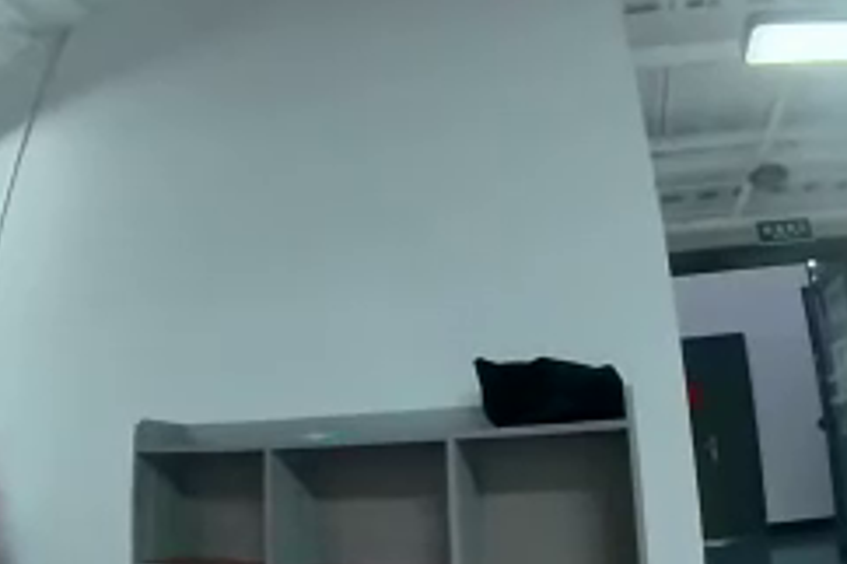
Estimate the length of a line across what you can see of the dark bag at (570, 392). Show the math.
Real size ≈ 21.1 cm
Opposite edges: (481, 392), (621, 392)
Apparent size = 621 - 481 = 140 px
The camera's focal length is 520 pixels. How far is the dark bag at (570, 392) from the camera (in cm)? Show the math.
Distance = focal length × real size / apparent size = 520 × 21.1 / 140 = 78.4 cm
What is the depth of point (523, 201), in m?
0.96
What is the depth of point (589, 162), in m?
0.95
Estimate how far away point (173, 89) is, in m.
1.28
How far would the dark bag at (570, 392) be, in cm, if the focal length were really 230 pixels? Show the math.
Distance = focal length × real size / apparent size = 230 × 21.1 / 140 = 34.7 cm
